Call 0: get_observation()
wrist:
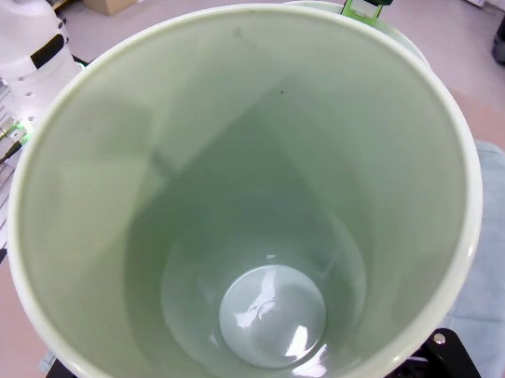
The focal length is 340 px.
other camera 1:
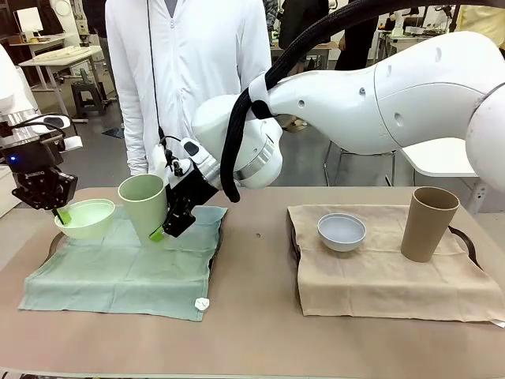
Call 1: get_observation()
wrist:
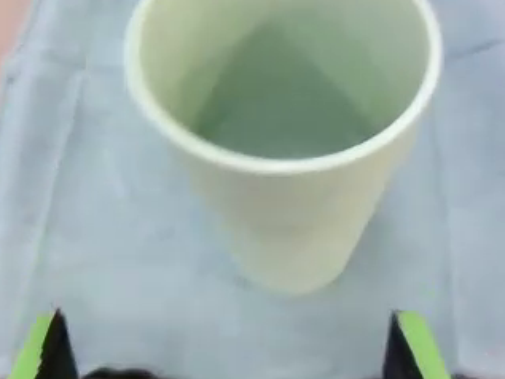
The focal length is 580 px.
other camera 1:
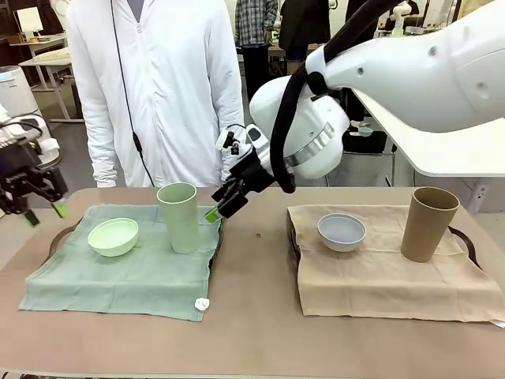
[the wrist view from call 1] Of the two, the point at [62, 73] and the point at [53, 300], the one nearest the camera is the point at [53, 300].
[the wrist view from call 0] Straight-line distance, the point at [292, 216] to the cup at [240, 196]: 3 cm.
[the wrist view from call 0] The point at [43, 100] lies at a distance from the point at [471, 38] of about 276 cm.
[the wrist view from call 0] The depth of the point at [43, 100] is 42 cm.
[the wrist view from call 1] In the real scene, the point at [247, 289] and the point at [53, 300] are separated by 10 cm, point to point.
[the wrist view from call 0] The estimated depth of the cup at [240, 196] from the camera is 15 cm.
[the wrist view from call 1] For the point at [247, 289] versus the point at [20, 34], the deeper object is the point at [20, 34].
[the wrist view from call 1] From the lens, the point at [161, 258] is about 30 cm away.
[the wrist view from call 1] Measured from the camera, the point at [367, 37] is 18 cm away.
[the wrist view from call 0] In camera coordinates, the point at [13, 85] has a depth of 38 cm.
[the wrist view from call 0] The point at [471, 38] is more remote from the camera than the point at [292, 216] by 188 cm.
